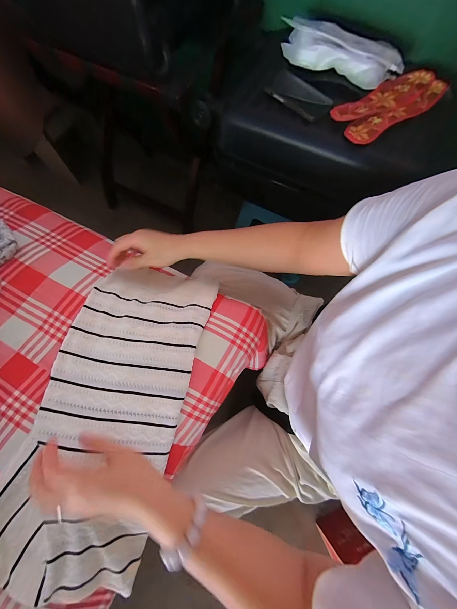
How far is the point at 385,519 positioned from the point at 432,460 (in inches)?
3.01

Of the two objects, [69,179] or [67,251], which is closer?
[67,251]

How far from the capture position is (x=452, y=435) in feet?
0.525

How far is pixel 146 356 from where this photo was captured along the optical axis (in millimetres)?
358

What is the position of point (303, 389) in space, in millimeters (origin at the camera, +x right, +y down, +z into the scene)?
(128, 150, 381)

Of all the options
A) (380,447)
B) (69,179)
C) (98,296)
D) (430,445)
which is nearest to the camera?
(430,445)

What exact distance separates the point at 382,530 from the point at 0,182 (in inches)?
91.32

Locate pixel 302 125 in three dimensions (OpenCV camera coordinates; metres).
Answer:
(0.152, -0.366, 0.482)

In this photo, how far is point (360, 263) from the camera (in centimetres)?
29.7

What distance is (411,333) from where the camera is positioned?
206mm

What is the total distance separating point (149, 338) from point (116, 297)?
0.106 m

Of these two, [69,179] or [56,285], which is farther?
[69,179]

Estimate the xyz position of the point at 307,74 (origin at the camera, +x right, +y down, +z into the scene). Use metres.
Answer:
(0.171, -0.497, 0.516)

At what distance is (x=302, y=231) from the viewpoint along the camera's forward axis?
39.8 centimetres

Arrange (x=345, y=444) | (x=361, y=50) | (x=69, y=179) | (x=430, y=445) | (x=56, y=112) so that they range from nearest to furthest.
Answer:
(x=430, y=445)
(x=345, y=444)
(x=361, y=50)
(x=56, y=112)
(x=69, y=179)

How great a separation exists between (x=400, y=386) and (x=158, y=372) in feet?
1.030

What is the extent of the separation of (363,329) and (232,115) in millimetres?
556

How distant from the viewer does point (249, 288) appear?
52.7 centimetres

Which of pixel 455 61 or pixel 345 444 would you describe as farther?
pixel 455 61

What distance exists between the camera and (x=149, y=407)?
34.0cm

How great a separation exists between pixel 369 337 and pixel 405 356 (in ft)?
0.134

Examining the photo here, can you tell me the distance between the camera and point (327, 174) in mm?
516

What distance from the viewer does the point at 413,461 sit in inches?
7.01
